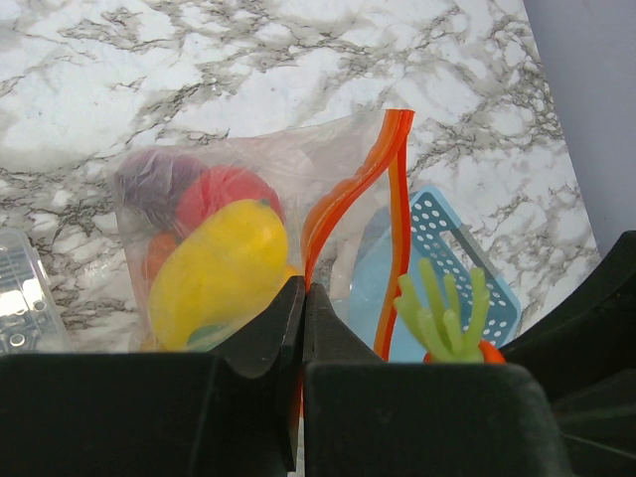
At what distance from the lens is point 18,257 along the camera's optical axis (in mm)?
309

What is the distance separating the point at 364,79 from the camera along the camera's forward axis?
19.26 inches

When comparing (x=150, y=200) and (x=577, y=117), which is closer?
(x=150, y=200)

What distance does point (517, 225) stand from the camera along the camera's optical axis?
0.607 m

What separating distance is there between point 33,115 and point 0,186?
0.213 ft

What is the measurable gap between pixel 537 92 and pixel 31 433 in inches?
31.21

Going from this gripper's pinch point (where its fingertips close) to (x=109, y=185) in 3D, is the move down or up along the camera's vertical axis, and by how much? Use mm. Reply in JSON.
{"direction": "up", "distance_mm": 71}

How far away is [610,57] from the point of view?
61.8 centimetres

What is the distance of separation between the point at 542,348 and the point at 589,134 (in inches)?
25.39

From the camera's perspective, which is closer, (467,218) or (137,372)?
(137,372)

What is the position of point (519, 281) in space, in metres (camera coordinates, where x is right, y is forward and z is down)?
(0.307, 0.599, 0.060)

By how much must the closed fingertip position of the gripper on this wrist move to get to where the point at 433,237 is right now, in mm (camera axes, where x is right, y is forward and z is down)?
(141, 314, -26)

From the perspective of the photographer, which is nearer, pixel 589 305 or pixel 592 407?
pixel 592 407

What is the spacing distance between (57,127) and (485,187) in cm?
53.4

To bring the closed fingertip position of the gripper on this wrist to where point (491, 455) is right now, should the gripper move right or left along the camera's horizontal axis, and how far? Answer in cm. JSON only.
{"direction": "right", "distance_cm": 2.0}

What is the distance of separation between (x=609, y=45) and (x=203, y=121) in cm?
65.0

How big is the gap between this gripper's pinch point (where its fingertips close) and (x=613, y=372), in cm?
18.2

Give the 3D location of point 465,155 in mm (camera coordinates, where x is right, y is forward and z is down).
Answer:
(211, 565, -128)

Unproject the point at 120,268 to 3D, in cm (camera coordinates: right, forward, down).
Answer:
(-17.9, 34.6, 2.3)

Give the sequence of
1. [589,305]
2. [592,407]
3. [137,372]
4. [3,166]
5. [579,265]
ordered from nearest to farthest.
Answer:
[137,372] → [592,407] → [589,305] → [3,166] → [579,265]

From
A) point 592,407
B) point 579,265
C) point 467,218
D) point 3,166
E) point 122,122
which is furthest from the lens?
point 579,265

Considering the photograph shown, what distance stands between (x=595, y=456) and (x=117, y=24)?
18.70 inches

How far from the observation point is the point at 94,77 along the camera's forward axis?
13.71 inches

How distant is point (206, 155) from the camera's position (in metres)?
0.385

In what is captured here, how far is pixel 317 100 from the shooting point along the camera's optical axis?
1.494 ft

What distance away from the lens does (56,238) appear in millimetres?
325

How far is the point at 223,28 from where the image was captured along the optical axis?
1.339 feet
